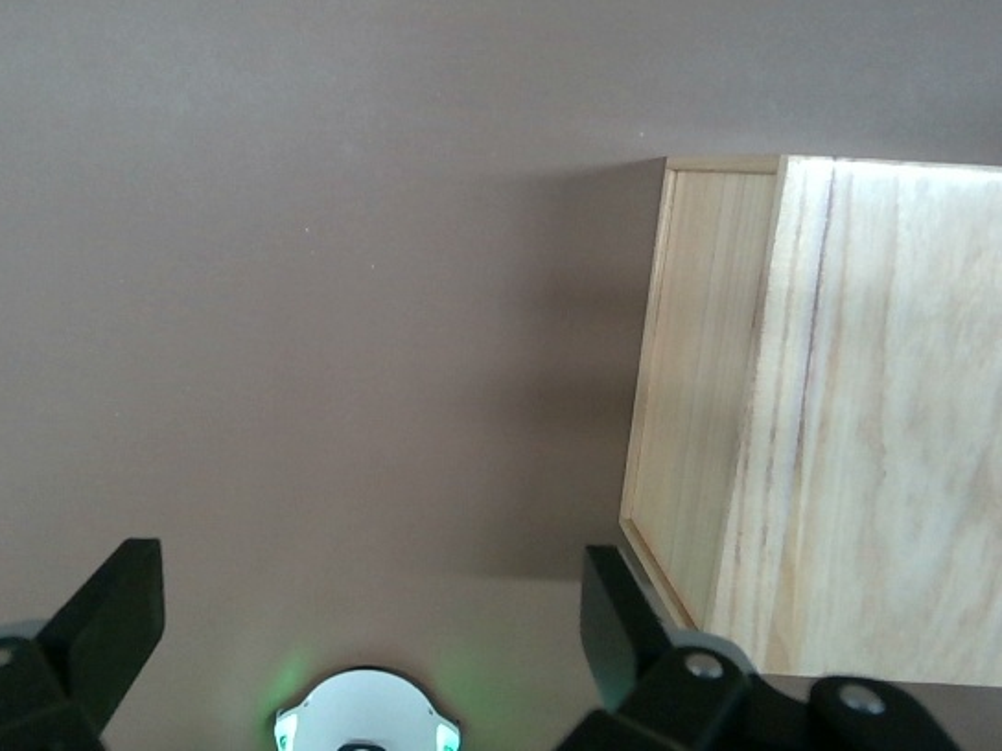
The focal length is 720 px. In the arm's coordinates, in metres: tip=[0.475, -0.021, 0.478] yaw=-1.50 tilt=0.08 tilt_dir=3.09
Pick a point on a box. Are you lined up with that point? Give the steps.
Box: at (816, 420)
Where the gripper would land: (412, 296)
Offset right in the image ≈ 0.257 m
Offset up in the image ≈ -0.052 m
Image right, in the arm's axes = (cos(yaw), sin(yaw)) = (cos(-1.50), sin(-1.50)) = (0.071, -0.997)
Image up, in the arm's axes = (-sin(yaw), cos(yaw)) = (0.997, 0.071)
Move = offset right * image right + offset up * image up = 0.257 * (0.071, -0.997) + (-0.052) * (0.997, 0.071) = (-0.034, -0.260) m
Target = tip + move = (0.475, -0.021) + (-0.034, -0.260) = (0.441, -0.281) m
Distance to move = sqrt((-0.034)^2 + (-0.260)^2) = 0.262 m
Lined up (within 0.02 m)? 0.262 >= 0.02, so no
